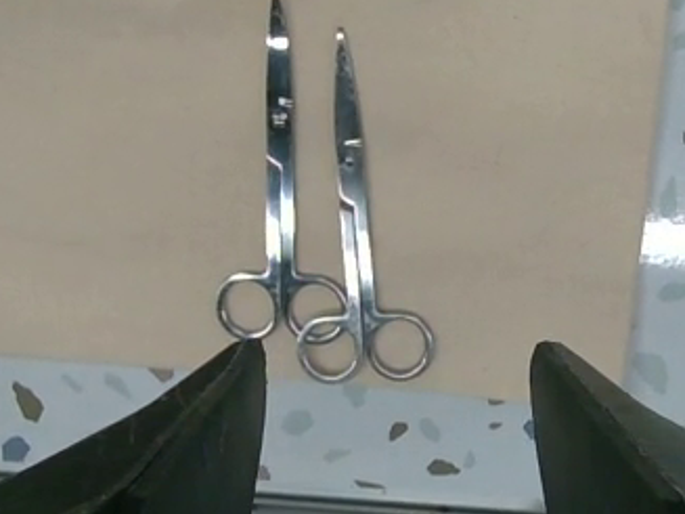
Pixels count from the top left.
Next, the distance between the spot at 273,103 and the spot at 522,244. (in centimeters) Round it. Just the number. 11
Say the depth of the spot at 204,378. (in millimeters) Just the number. 125
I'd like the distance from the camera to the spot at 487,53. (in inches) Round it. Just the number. 12
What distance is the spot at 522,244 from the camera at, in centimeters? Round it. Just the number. 31
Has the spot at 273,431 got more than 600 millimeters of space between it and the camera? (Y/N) N.
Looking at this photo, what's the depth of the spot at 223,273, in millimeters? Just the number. 333
